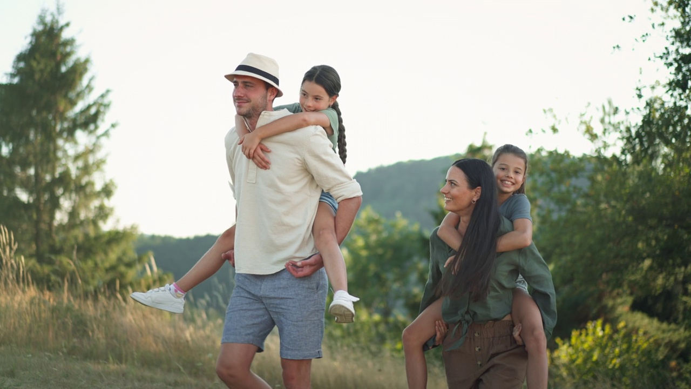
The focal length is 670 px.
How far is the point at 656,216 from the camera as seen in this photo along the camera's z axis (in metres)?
11.8

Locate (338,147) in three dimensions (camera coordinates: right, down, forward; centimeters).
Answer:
(-4, -30, 421)

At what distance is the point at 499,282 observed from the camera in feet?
12.2

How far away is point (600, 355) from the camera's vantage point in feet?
42.7

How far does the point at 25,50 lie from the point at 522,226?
29.6 meters

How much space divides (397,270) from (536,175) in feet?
105

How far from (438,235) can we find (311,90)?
3.92ft

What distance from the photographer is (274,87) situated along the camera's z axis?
3773 mm

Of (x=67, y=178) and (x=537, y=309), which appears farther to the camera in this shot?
(x=67, y=178)

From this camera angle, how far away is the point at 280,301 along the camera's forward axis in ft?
11.5

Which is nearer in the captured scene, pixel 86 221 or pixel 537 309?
pixel 537 309

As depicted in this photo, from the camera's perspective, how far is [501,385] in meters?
3.62

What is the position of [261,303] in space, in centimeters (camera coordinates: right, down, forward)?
(-45, 58, 359)

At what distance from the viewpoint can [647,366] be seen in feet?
41.1

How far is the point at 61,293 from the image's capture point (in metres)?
7.44

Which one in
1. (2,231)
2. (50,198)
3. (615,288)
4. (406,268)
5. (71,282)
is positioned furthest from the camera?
(406,268)

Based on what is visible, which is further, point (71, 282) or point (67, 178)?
point (67, 178)

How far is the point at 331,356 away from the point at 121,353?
2.79m

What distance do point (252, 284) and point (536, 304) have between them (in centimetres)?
156

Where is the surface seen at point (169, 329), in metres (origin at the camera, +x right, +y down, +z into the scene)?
(-1.79, 1.37, 6.82)

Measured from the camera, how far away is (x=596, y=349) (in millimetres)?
13672

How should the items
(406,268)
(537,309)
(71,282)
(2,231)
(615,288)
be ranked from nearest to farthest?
(537,309)
(2,231)
(71,282)
(615,288)
(406,268)

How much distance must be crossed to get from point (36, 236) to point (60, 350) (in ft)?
72.8
